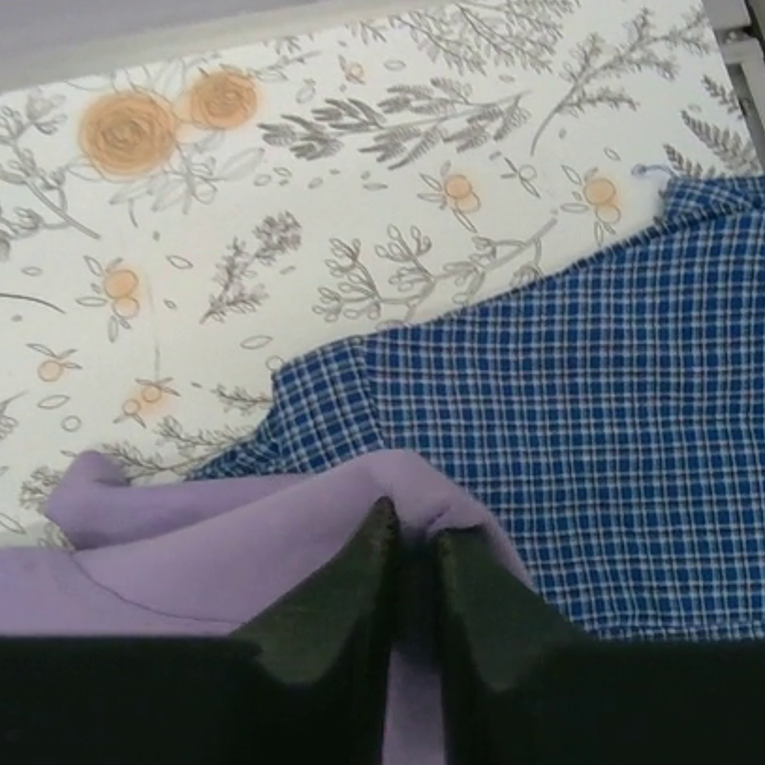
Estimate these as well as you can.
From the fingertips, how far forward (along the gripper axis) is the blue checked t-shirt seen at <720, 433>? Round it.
0.07 metres more.

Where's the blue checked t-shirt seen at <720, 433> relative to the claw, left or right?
Right, that's it.

